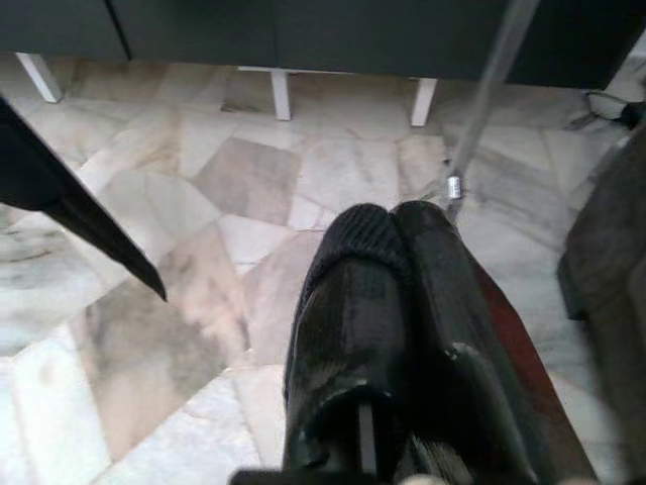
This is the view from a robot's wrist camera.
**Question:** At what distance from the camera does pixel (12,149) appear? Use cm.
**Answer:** 38.2 centimeters.

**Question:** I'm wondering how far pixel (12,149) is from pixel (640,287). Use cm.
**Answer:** 85.7 centimeters.

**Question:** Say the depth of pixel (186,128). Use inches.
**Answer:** 44.9 inches.

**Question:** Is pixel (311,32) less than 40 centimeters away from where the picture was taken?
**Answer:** Nope.

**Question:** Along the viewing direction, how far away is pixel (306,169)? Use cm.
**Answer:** 104.6 centimeters.

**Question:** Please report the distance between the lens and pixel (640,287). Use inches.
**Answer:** 25.4 inches.

